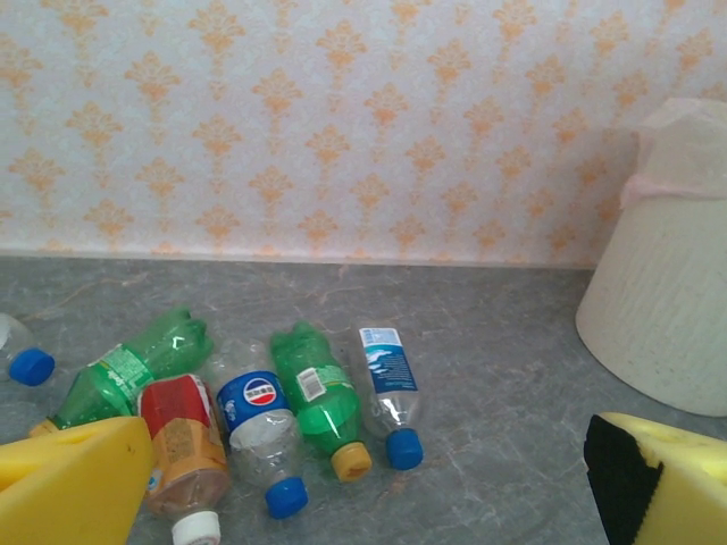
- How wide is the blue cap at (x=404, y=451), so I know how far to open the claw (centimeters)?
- 3.0 cm
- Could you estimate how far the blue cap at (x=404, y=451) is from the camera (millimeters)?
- 372 mm
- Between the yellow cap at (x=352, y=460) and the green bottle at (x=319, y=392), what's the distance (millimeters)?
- 62 mm
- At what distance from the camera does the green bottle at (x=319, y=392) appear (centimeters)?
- 38.4 cm
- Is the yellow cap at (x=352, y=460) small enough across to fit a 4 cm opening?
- yes
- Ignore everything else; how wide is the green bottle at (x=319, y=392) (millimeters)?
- 54 mm
